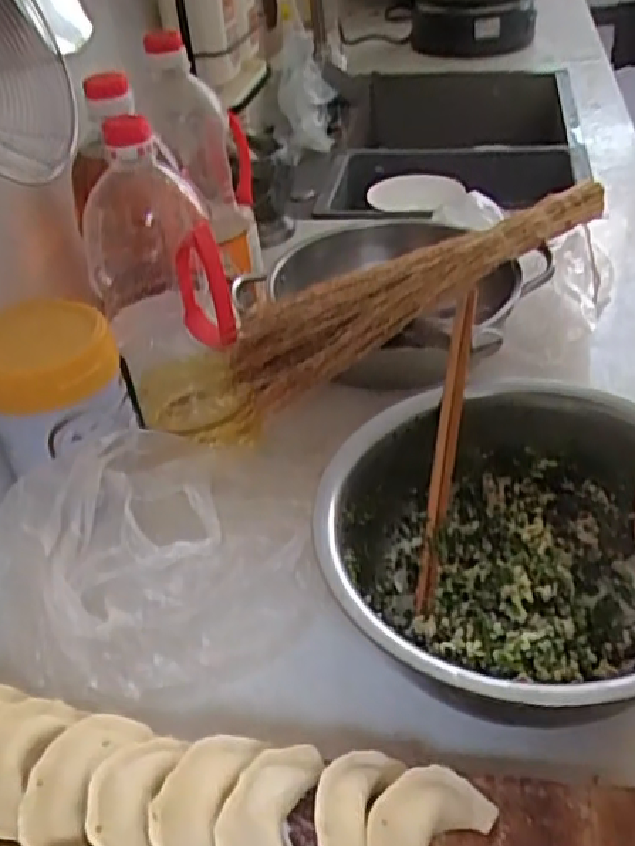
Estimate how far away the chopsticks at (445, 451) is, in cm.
58.3
